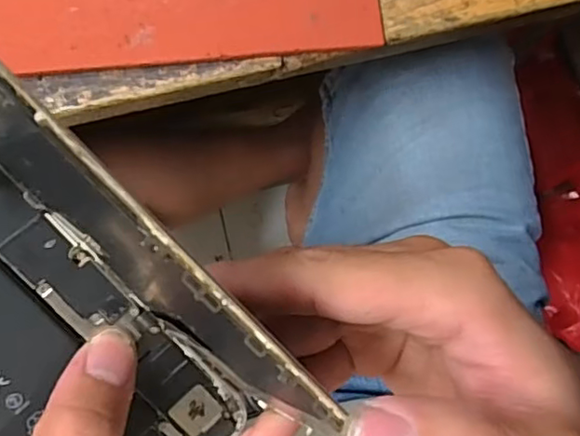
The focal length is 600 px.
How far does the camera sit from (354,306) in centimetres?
17.3

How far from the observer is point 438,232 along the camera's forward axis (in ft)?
1.39

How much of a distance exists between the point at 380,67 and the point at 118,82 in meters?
0.21

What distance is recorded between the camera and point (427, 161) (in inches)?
16.91

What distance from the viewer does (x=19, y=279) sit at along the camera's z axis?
182 mm

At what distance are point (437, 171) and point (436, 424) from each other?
1.001 feet

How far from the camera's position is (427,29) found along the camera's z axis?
33.3 centimetres

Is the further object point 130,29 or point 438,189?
point 438,189

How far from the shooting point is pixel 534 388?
6.72 inches

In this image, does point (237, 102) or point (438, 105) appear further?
point (237, 102)

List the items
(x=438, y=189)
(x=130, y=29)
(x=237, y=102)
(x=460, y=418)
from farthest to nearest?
(x=237, y=102)
(x=438, y=189)
(x=130, y=29)
(x=460, y=418)

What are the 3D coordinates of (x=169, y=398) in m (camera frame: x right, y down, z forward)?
(-0.041, 0.060, 0.208)

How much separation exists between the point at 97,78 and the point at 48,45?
32 mm

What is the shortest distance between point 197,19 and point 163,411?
0.22 meters

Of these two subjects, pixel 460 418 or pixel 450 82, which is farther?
pixel 450 82

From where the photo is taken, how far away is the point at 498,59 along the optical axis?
45.6 centimetres

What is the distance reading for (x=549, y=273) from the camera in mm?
660

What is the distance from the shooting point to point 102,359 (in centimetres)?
18.9

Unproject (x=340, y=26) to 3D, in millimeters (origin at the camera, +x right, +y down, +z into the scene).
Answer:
(29, -109, 330)

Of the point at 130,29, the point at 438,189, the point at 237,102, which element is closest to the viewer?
the point at 130,29

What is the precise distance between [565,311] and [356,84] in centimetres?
36.8

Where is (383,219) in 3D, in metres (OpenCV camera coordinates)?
(0.069, 0.000, 0.440)

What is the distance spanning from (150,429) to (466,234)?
27.8 cm
